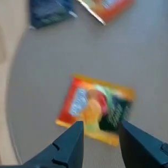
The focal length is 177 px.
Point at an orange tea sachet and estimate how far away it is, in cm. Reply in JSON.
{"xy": [97, 109], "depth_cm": 20.1}
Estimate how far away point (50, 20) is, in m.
0.240
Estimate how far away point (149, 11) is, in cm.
22.0
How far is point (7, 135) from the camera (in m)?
0.222
